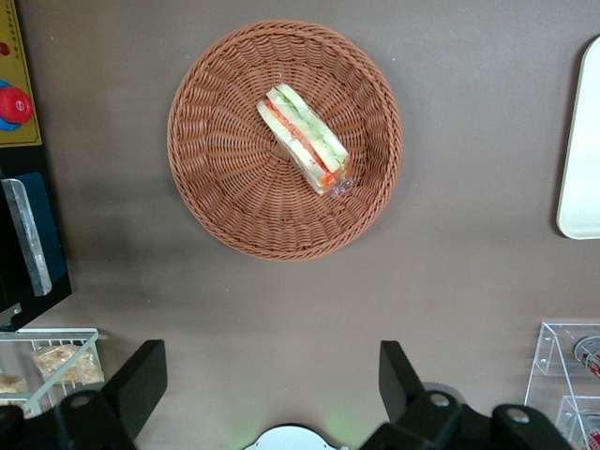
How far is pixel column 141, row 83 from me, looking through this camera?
Roughly 48.7 cm
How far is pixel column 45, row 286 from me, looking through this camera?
Roughly 46.5 cm
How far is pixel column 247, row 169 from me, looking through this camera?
Roughly 50.0 cm
